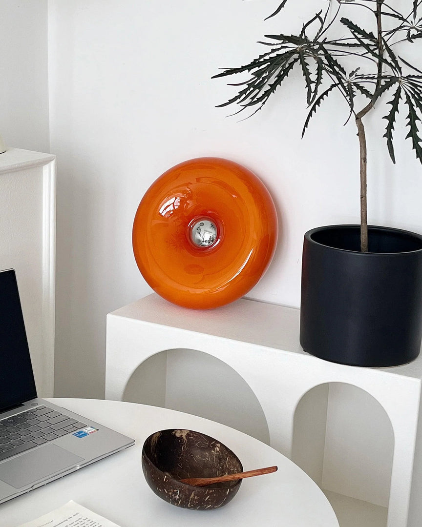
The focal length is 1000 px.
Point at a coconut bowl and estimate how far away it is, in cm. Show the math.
Pixel: (186, 463)
Edges: (143, 450), (238, 488)
Apparent size = √((238 − 143)² + (488 − 450)²) = 102 px
Physical size ≈ 14.9 cm
Distance from the camera = focal length × physical size ÷ apparent size = 1000 × 14.9 ÷ 102 = 146.1 cm
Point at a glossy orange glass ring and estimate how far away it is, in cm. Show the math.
Pixel: (205, 232)
Edges: (169, 301), (239, 165)
Apparent size = √((239 − 169)² + (301 − 165)²) = 153 px
Physical size ≈ 28.3 cm
Distance from the camera = focal length × physical size ÷ apparent size = 1000 × 28.3 ÷ 153 = 185.0 cm
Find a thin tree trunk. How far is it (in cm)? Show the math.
Pixel: (363, 185)
Edges: (360, 117), (365, 252)
Apparent size = √((365 − 360)² + (252 − 117)²) = 135 px
Physical size ≈ 22.7 cm
Distance from the camera = focal length × physical size ÷ apparent size = 1000 × 22.7 ÷ 135 = 168.1 cm
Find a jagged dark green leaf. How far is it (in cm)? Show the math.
Pixel: (391, 121)
Edges: (393, 162), (399, 84)
Apparent size = √((399 − 393)² + (162 − 84)²) = 78 px
Physical size ≈ 12.4 cm
Distance from the camera = focal length × physical size ÷ apparent size = 1000 × 12.4 ÷ 78 = 159.0 cm
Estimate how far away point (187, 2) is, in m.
1.921
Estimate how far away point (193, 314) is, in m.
1.888
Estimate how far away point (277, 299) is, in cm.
197.4
